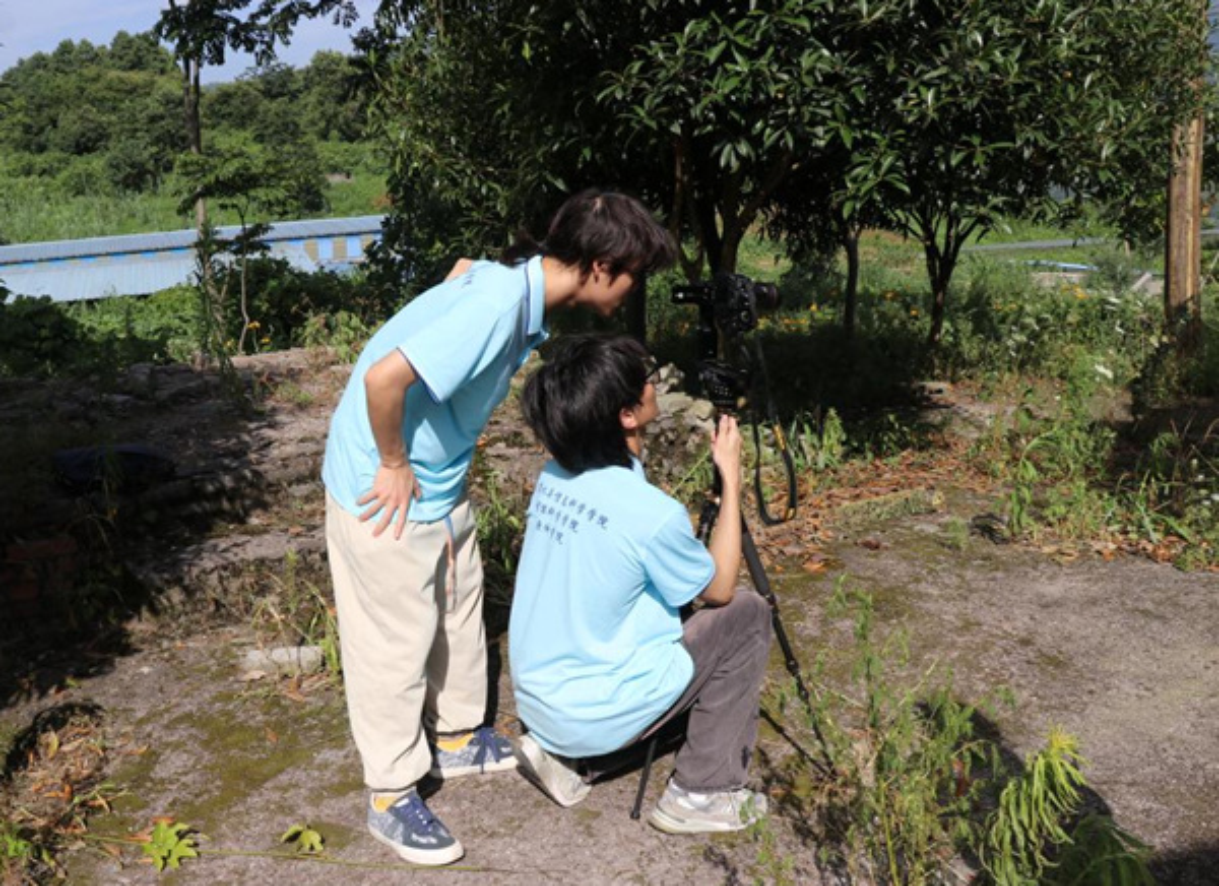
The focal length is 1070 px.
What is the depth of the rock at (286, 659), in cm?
409.0
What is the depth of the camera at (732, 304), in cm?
339.1
